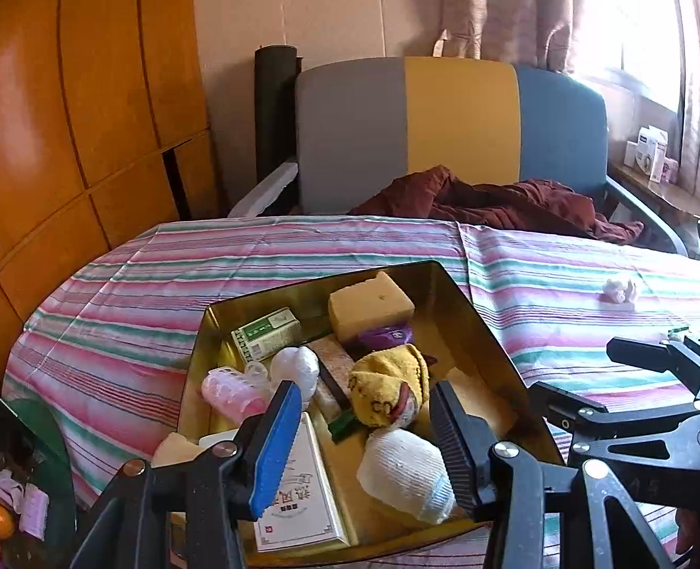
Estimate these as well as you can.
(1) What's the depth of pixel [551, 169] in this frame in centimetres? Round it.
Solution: 87 centimeters.
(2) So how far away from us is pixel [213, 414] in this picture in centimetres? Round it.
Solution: 28 centimeters or so.
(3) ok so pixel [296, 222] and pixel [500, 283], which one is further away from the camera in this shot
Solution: That's pixel [296, 222].
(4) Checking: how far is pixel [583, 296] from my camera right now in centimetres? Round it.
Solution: Around 36 centimeters.
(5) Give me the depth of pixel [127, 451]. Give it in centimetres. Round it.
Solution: Roughly 24 centimeters.
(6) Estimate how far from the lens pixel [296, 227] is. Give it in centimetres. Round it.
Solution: Depth: 59 centimeters.
